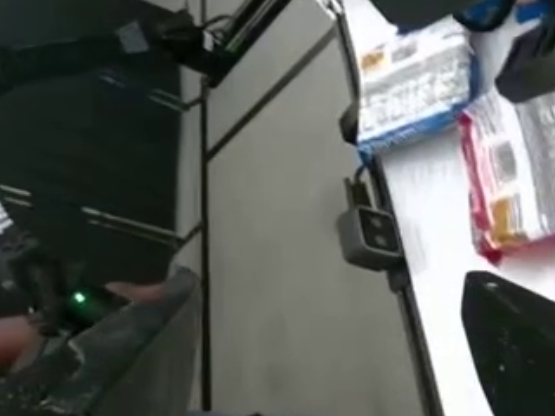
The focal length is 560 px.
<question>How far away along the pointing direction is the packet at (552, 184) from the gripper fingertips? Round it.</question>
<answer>Around 23 cm</answer>
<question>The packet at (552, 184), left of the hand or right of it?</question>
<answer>Right</answer>
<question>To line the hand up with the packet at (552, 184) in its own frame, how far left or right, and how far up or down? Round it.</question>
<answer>16 cm right / 6 cm down</answer>
